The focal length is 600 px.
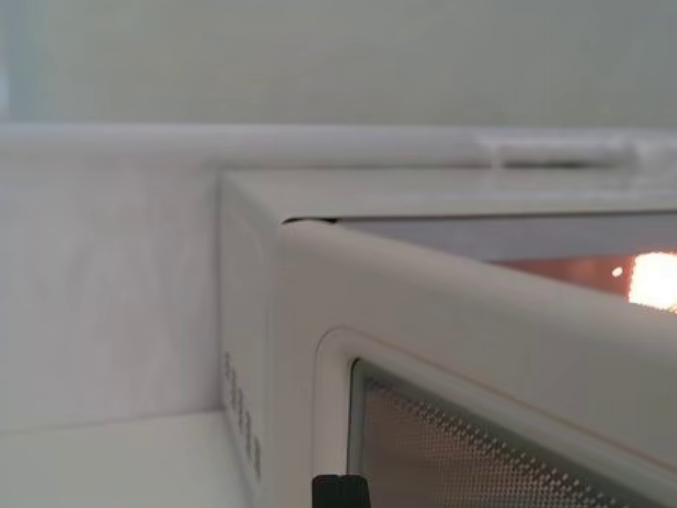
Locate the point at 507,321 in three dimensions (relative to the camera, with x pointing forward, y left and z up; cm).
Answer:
(21.1, -5.8, -2.4)

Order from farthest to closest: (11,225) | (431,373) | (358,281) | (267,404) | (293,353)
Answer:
(11,225)
(267,404)
(293,353)
(358,281)
(431,373)

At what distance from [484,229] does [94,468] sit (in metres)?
0.405

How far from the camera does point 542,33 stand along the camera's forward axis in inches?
29.76

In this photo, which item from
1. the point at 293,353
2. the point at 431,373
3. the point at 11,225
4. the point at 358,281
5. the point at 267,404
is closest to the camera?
the point at 431,373

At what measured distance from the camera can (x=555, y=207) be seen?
36.0 centimetres

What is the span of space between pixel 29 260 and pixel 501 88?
0.568 m

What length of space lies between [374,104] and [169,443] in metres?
0.432

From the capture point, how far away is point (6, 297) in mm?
526

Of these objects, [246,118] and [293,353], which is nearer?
[293,353]

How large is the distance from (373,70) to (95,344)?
42.3 centimetres

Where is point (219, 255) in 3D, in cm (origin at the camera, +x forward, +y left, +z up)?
(57.3, 11.5, -0.2)

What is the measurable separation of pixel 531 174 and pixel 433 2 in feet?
0.774

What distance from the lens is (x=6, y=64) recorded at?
0.571m

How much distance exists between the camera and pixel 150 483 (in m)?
0.498

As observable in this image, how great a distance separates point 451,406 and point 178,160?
38.8 centimetres

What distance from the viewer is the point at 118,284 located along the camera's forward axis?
0.557m

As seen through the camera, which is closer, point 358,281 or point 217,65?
point 358,281

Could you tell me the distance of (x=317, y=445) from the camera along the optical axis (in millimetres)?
307

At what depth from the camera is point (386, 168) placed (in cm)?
61.6

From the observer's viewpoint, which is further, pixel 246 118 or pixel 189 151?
pixel 246 118

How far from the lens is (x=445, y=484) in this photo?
9.97 inches

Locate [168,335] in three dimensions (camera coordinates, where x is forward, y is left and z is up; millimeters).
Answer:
(586, 170, -81)
